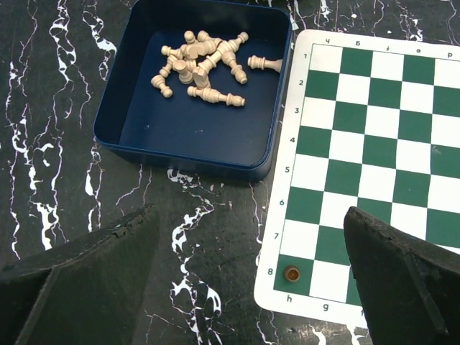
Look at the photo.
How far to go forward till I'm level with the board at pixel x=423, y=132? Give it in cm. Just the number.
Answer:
17.9
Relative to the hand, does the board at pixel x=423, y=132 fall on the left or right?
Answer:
right
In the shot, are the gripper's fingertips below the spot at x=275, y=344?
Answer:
no
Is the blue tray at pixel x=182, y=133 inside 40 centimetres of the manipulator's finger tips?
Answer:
yes
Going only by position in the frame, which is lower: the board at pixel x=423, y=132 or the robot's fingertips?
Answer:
the robot's fingertips
